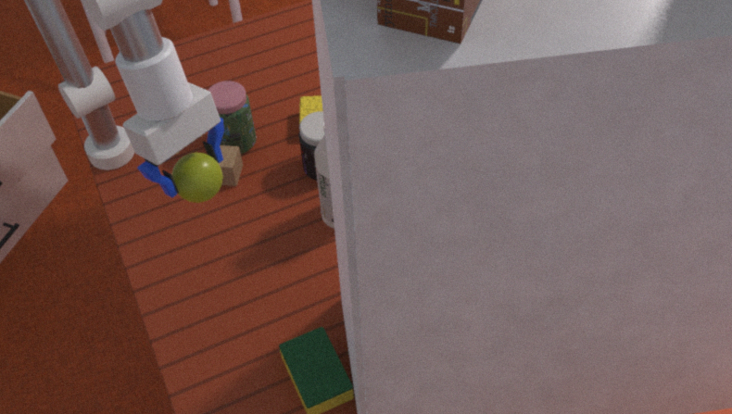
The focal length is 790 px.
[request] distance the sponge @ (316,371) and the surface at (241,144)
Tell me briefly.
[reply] approx 44.4 centimeters
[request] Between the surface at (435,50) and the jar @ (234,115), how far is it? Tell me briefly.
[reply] About 79.7 centimeters, straight-line.
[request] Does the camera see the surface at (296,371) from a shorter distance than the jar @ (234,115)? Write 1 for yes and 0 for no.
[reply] 1
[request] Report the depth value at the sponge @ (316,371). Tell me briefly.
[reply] Depth: 104.2 centimeters.
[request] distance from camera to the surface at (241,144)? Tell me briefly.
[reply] 131.3 centimeters.
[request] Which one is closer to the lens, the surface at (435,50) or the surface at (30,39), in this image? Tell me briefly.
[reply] the surface at (435,50)
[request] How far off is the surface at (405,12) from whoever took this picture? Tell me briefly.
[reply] About 50.7 centimeters.
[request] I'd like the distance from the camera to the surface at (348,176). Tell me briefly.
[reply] The surface at (348,176) sits about 57.0 centimeters away.
